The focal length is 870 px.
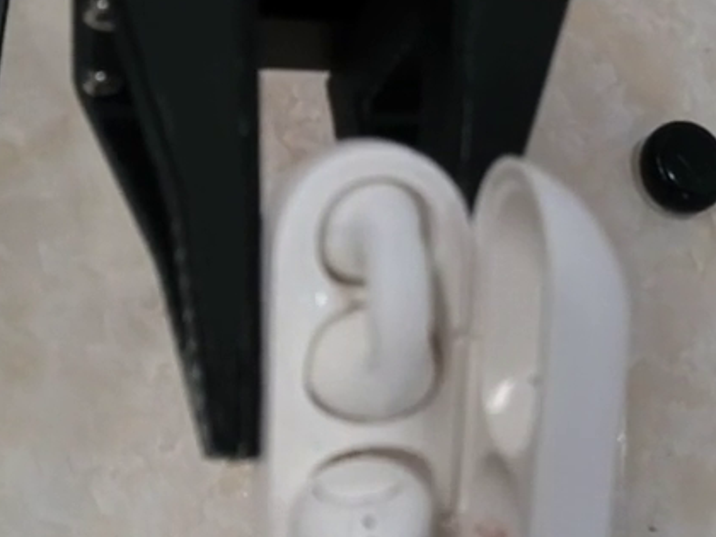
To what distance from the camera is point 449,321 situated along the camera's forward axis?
9.8 cm

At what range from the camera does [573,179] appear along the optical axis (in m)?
0.43

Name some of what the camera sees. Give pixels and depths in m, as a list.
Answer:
- small black round disc (682, 167): 0.425 m

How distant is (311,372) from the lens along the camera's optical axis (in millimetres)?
94

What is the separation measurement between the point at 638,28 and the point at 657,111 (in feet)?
0.17

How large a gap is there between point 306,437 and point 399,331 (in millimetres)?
16

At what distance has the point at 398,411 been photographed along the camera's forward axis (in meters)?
0.10

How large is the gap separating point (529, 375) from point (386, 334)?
15 millimetres

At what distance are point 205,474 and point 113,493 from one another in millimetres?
37

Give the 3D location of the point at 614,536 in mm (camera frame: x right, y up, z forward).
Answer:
(116, -123, 381)

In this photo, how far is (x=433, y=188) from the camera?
9.6 centimetres

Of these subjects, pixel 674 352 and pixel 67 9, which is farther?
pixel 674 352

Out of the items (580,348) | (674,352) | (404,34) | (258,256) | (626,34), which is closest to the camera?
(580,348)

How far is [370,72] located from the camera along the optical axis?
0.470ft

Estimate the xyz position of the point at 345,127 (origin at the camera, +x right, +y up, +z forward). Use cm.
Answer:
(-0.2, 2.6, 15.7)

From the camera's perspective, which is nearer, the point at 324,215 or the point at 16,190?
the point at 324,215

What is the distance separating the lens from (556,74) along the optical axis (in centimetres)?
44.3

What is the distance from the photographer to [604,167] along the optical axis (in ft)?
1.43
